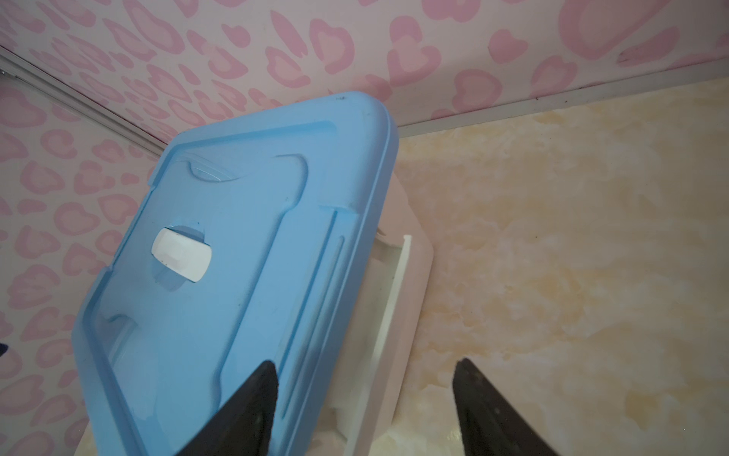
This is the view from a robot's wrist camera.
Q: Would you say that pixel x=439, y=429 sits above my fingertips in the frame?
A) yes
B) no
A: B
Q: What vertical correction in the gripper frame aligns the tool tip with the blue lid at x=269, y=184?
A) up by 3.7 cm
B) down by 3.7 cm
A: A
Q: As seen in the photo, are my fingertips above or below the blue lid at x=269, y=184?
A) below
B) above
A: A
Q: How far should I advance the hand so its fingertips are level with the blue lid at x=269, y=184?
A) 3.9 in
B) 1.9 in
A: A
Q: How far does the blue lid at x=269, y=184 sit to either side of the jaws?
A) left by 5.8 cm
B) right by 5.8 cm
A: A
